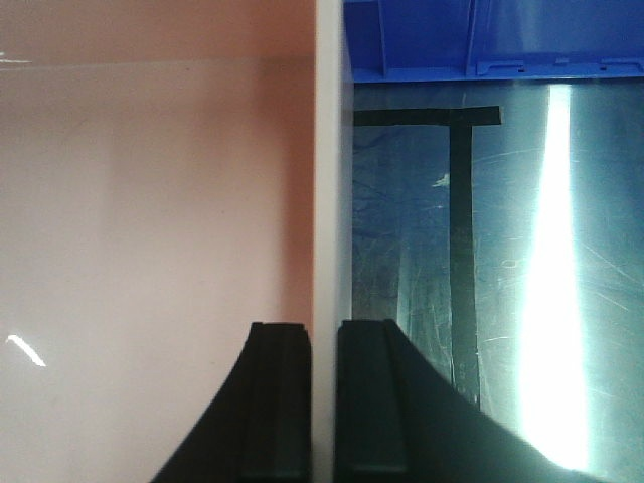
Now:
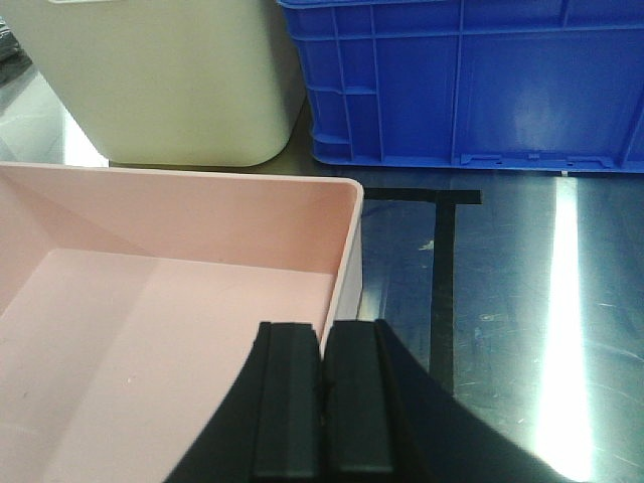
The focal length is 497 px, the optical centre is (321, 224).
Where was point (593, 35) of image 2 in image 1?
out of view
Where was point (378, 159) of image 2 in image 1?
[381, 73]
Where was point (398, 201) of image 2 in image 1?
[407, 126]
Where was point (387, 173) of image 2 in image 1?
[392, 90]
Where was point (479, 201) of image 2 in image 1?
[498, 121]
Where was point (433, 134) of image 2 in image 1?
[445, 42]
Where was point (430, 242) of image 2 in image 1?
[445, 175]
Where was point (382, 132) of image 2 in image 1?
[385, 43]
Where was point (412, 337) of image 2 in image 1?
[430, 290]
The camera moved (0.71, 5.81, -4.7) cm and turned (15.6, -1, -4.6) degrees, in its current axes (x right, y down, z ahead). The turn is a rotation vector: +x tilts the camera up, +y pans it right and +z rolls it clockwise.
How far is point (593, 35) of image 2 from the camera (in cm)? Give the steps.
Same point in image 1: out of view, so can't triangulate
Depth ≈ 35.4 cm
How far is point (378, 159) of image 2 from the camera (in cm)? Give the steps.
Same point in image 1: (381, 73)
Lens distortion: small
With the camera's turn undone = (381, 73) rotated by (-15.6, 1, 4.6) degrees = (393, 218)
Disparity in y = 218 − 159 = 59 px
Pixels from centre = 218 − 224 = -6 px
Depth = (focal length × move down − pixels from centre × move ahead) ÷ disparity = (497 × 5.81 − (-6) × (-4.7)) ÷ 59 = (2887.57 − 28.2) ÷ 59 = 2859.37 ÷ 59 = 48.5 cm
